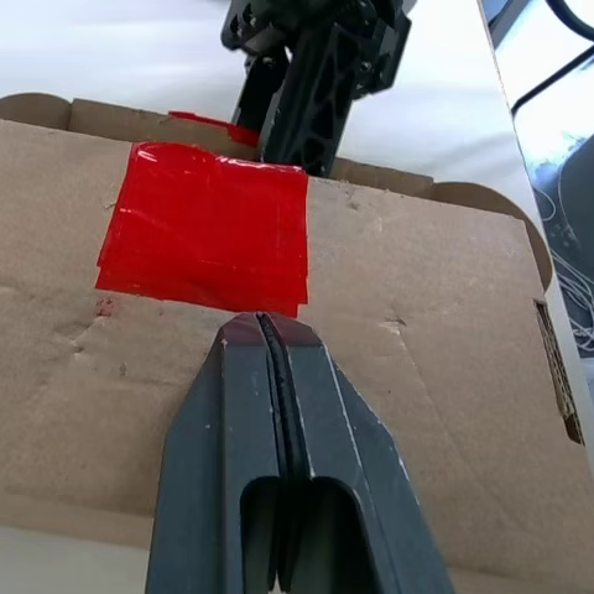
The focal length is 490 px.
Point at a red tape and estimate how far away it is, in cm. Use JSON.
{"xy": [208, 228], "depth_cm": 11.7}
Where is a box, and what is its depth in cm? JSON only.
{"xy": [8, 392], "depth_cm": 9.2}
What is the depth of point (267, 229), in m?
0.120
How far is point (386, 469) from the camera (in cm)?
6.1
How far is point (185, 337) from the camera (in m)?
0.100
